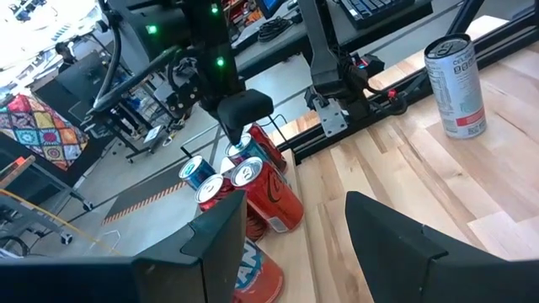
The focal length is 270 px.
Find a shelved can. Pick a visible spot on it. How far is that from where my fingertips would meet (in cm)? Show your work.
Where the fingertips would meet: pixel (297, 201), depth: about 11.0 cm
Shelved can: pixel (197, 171), depth: about 46.7 cm
Forward = object depth - fingertip depth = 46.7 - 11.0 = 35.7 cm
Right of the fingertips: about -13.7 cm
Down from the fingertips: about 1.0 cm
Straight-line distance = sqrt(forward^2 + right^2 + down^2) = sqrt(35.7^2 + (-13.7)^2 + 1.0^2) = 38.3 cm
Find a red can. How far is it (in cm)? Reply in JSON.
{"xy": [216, 188], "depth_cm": 40.8}
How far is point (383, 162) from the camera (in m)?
0.49
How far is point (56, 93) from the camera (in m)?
4.42
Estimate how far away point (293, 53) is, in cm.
89.3
